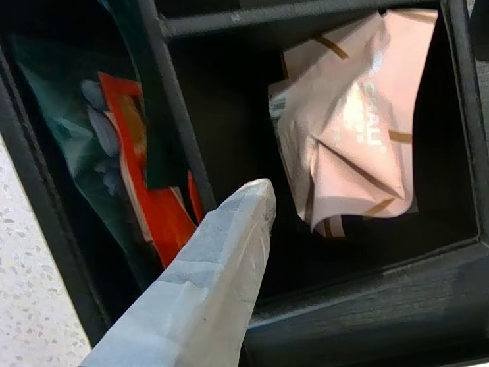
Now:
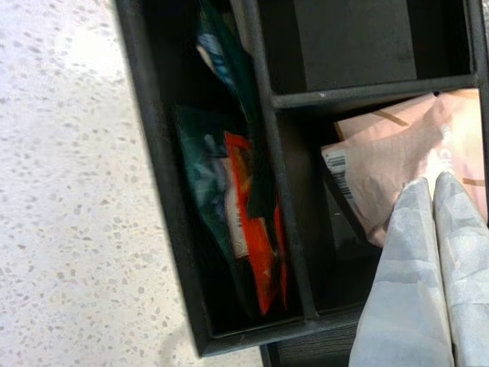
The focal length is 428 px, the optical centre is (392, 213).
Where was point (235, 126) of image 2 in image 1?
[126, 68]
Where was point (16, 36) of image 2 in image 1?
out of view
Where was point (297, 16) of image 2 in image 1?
out of view
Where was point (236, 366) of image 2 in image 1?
hidden
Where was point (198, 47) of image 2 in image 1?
out of view
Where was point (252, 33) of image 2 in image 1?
out of view
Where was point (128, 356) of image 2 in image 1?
[76, 349]
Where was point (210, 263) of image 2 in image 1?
[102, 250]
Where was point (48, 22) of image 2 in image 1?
out of view
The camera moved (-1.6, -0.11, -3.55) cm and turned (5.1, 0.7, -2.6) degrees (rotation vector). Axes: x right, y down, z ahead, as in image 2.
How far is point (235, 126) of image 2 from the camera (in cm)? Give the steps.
In image 1: (126, 68)
Lens distortion: small
Corrected for the turn = (126, 68) rotated by (-5.1, -0.7, 2.6) degrees = (132, 97)
Parallax in x = 132 - 235 = -103 px
Pixels from centre = 132 - 392 = -260 px
Depth = (focal length × move right - pixels from centre × move ahead) / parallax = (428 × (-1.6) - (-260) × (-3.55)) / (-103) = (-684.8 - 923) / (-103) = -1607.8 / (-103) = 15.6 cm
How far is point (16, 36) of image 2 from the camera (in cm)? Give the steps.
In image 1: out of view, so can't triangulate
Estimated depth ≈ 22.1 cm
